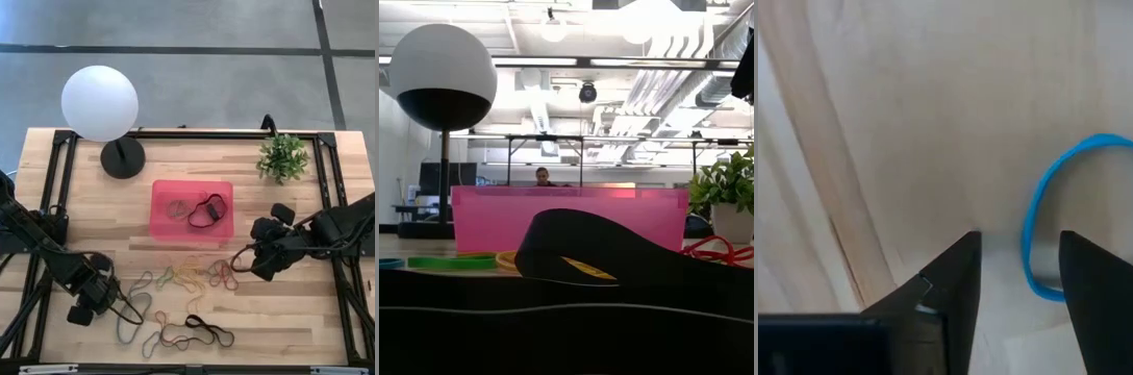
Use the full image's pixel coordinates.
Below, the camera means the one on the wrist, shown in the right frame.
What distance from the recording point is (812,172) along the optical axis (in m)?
0.102

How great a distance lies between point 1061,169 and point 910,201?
48mm

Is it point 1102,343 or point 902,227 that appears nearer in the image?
point 1102,343

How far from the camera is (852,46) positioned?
0.093 meters

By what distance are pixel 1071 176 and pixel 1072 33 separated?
43 millimetres

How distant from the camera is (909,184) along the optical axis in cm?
10.4

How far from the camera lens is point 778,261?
110 millimetres

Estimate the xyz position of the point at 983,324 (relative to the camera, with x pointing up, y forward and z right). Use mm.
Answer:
(-49, 119, 14)

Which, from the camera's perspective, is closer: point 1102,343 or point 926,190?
point 1102,343

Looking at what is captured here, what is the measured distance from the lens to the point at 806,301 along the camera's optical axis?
114mm

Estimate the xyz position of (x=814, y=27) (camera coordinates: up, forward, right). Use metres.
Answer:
(0.041, 0.092, -0.033)

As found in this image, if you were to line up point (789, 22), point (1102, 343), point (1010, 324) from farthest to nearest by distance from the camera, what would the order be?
point (1010, 324)
point (789, 22)
point (1102, 343)

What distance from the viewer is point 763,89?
96 millimetres

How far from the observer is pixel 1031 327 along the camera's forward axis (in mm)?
120

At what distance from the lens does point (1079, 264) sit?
0.082 m

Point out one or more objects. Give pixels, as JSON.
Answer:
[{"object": "blue band", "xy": [1103, 212]}]
